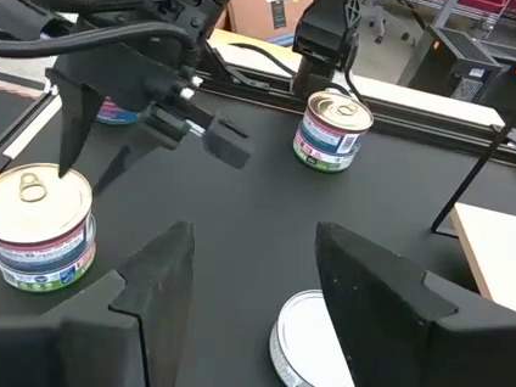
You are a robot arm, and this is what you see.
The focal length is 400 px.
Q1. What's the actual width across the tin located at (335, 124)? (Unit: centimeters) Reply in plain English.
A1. To grasp the tin located at (335, 124), the gripper must open about 7.9 cm.

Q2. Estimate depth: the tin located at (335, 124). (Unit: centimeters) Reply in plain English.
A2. The camera sees the tin located at (335, 124) at a depth of 47.7 cm.

